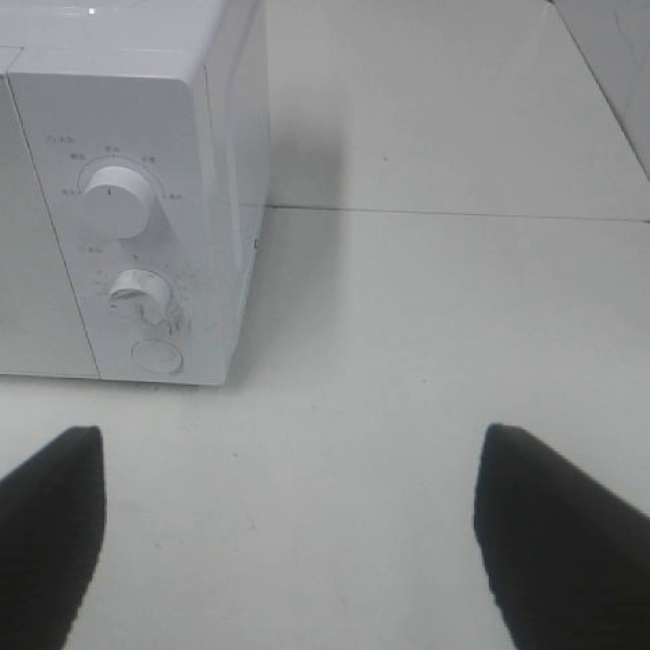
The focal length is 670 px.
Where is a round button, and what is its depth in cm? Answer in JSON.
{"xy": [157, 358], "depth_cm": 47.2}
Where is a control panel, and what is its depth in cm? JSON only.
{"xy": [163, 142], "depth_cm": 35.4}
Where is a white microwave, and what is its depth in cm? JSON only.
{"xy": [49, 150], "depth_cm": 36.3}
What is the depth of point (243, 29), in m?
0.47
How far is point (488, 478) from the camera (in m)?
0.12
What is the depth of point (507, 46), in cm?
94.4
